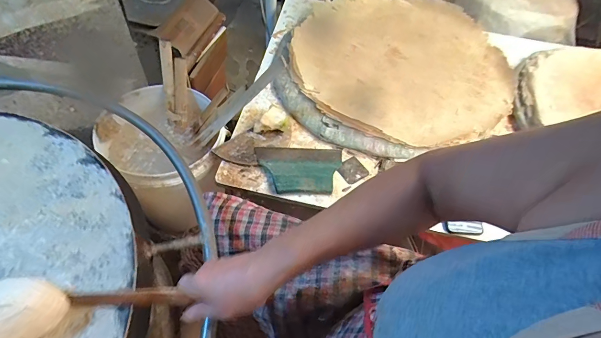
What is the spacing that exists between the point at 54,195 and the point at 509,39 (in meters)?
1.258

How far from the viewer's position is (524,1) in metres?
1.595

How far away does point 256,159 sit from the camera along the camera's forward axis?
29.87 inches

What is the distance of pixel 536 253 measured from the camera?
0.212 meters

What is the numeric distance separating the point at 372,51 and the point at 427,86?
0.192m

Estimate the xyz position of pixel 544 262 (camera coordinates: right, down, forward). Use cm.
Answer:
(14.7, 5.6, 20.5)

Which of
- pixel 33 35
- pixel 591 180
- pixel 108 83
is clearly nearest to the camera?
pixel 591 180

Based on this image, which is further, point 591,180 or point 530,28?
point 530,28

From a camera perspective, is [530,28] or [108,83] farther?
[530,28]

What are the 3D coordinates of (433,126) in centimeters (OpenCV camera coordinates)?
(33.4, -10.6, 85.4)

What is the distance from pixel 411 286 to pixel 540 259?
0.096m

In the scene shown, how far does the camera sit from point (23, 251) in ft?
1.434

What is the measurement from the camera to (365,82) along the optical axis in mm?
929

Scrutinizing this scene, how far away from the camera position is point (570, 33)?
1.678m

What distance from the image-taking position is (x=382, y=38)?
1.046 metres

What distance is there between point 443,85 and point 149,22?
3.214ft

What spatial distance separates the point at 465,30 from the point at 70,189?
114.7cm

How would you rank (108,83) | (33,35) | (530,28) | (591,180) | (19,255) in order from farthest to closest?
(530,28) → (108,83) → (33,35) → (19,255) → (591,180)

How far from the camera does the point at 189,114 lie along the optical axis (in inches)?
35.84

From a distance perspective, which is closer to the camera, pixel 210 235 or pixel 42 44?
pixel 210 235

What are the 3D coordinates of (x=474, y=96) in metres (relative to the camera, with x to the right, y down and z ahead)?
(0.465, -0.193, 0.912)

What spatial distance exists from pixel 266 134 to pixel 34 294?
0.538 metres

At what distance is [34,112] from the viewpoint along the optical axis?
0.891 m
